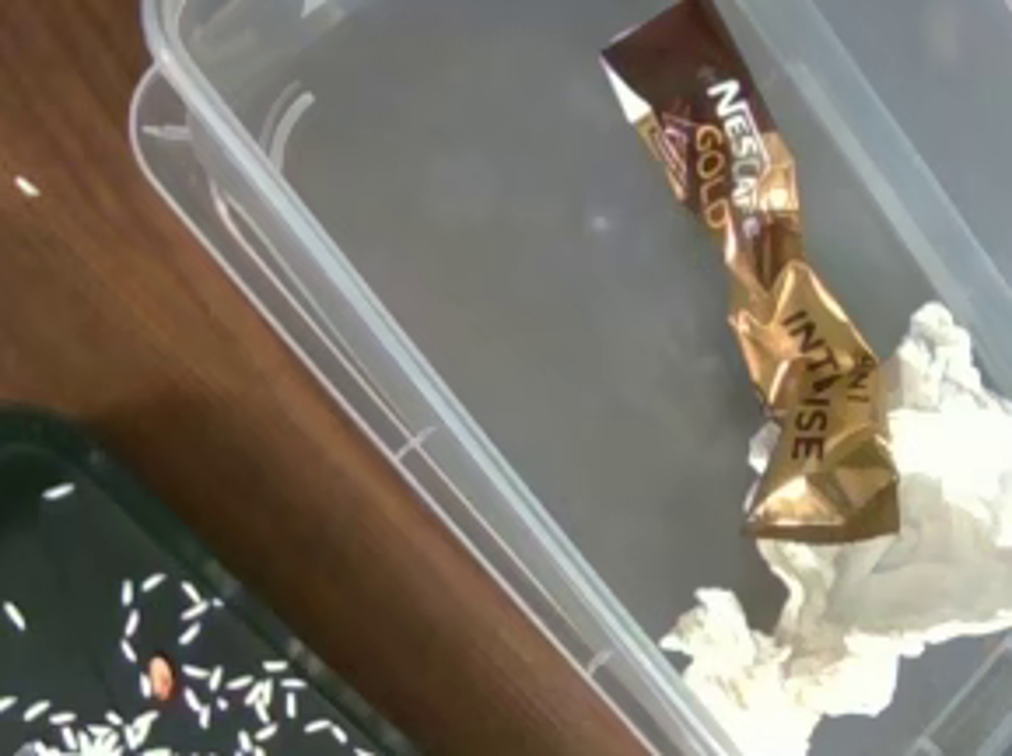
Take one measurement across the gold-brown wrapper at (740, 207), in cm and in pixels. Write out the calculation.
True size ≈ 15.3 cm
Edges: (679, 6), (844, 545)
Size in pixels = √((844 - 679)² + (545 - 6)²) = 564 px
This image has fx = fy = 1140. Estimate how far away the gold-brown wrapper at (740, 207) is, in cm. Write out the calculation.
Depth = focal length · true size / size in pixels = 1140 · 15.3 / 564 = 30.9 cm
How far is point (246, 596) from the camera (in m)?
0.302
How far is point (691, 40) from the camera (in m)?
0.308
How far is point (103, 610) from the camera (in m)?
0.292
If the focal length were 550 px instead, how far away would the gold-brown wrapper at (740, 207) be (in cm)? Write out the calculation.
Depth = focal length · true size / size in pixels = 550 · 15.3 / 564 = 14.9 cm
